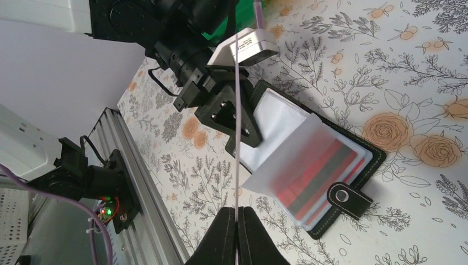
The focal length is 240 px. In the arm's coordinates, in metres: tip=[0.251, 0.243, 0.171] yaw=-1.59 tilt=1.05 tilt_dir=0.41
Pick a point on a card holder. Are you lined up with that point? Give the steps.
Card holder: pixel (350, 201)
Spot straight below the gripper: (349, 236)
Error right in the picture ≈ 0.013 m
Error up in the picture ≈ 0.025 m
Picture right, in the arm's axes = (cos(yaw), sin(yaw)) = (cos(-1.59), sin(-1.59)) = (-0.019, -1.000)
Picture up, in the arm's axes = (-sin(yaw), cos(yaw)) = (1.000, -0.019)
Move = error right · picture right + error up · picture up = 0.013 · (-0.019, -1.000) + 0.025 · (1.000, -0.019) = (0.025, -0.013) m
New position = tip + move = (0.251, 0.243) + (0.025, -0.013) = (0.276, 0.230) m
Length of the move = √(0.025² + (-0.013)²) = 0.028 m
Lined up (within 0.02 m)? 0.028 ≥ 0.02, so no
